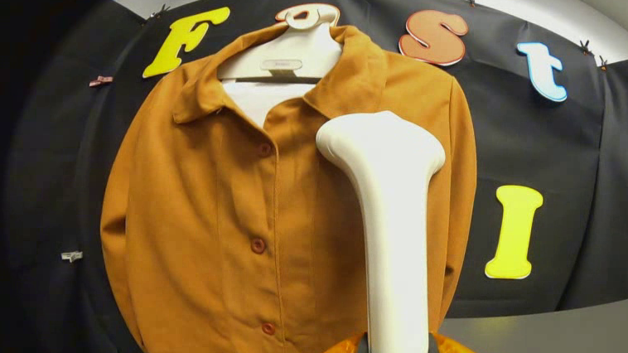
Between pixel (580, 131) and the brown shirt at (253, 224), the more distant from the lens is pixel (580, 131).
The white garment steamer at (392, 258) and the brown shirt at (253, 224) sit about 154 mm from each other.
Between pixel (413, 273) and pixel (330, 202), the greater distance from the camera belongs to pixel (330, 202).
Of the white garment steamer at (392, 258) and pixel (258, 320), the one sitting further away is pixel (258, 320).
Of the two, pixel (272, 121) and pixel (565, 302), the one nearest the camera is pixel (272, 121).
